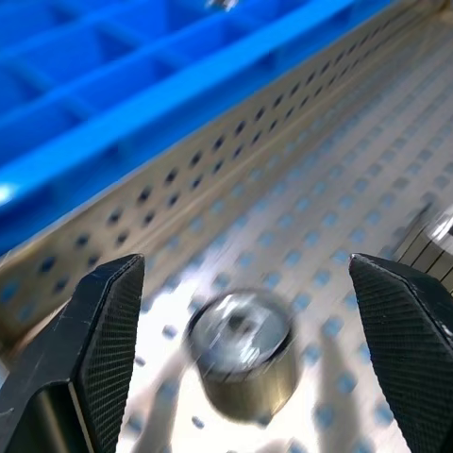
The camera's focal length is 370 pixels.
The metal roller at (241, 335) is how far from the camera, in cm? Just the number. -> 12.7
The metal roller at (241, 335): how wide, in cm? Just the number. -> 3.3
